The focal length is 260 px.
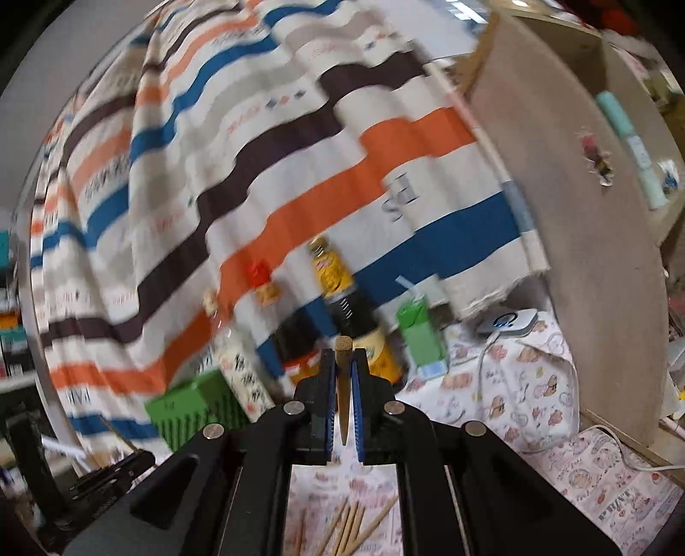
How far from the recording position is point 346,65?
27.9 cm

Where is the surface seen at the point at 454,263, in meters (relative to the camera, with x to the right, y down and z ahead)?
(0.127, -0.028, 0.279)

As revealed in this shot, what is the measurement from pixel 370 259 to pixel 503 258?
0.191 m

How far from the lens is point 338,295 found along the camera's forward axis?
0.350m

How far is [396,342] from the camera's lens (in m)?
0.431

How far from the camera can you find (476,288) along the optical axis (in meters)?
0.275

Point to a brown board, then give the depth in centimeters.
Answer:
(556,192), 20.0 centimeters

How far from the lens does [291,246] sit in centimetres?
37.8

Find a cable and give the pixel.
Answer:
[480, 369]

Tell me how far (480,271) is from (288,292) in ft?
0.908

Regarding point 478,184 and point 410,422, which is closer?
point 410,422

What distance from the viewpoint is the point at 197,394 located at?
33.4 centimetres

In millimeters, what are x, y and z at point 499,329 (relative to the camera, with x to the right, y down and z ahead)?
(228, 60, 331)

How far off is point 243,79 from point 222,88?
0.144 ft

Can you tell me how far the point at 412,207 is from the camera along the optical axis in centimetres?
28.7

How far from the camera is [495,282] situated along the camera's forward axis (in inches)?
10.82

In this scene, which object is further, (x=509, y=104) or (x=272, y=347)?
(x=272, y=347)

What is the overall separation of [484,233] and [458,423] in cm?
26.5
